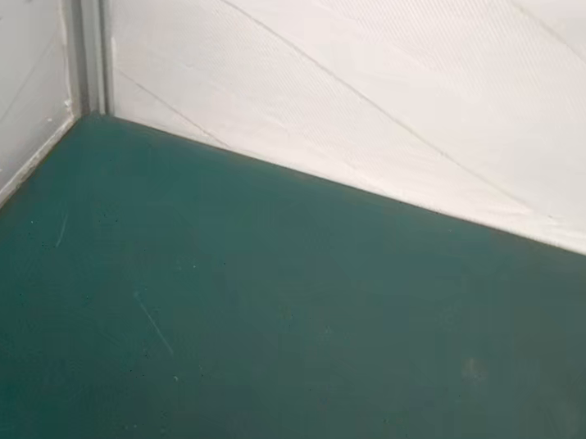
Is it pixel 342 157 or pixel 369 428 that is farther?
pixel 342 157

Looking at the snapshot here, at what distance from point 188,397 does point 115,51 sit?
29.5 centimetres

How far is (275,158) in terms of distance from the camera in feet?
1.588

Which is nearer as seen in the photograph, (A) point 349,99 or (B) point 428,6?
(B) point 428,6

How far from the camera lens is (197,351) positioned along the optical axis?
0.327 m

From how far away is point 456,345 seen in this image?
1.199 feet

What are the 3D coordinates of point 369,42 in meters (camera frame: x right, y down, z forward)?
(0.053, -0.119, 0.418)

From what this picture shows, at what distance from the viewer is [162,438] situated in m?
0.283

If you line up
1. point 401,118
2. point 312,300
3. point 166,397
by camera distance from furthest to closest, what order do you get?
point 401,118
point 312,300
point 166,397

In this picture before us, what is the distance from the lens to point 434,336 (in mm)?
367

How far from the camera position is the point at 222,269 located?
38.0 cm

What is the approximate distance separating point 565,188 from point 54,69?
41.1 centimetres

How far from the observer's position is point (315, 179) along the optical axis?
0.474 meters

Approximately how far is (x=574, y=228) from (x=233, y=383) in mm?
296

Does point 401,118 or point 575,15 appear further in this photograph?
point 401,118

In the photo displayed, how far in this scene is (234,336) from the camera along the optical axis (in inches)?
13.40

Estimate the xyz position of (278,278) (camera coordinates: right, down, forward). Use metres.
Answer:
(-0.012, 0.040, 0.382)

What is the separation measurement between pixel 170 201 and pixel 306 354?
160 mm

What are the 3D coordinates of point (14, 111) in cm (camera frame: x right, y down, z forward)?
(-21.6, -7.7, 41.3)

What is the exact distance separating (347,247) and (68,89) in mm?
276

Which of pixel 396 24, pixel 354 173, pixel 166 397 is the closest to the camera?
pixel 166 397

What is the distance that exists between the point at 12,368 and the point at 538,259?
1.241 ft

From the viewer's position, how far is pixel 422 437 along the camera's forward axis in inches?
12.29
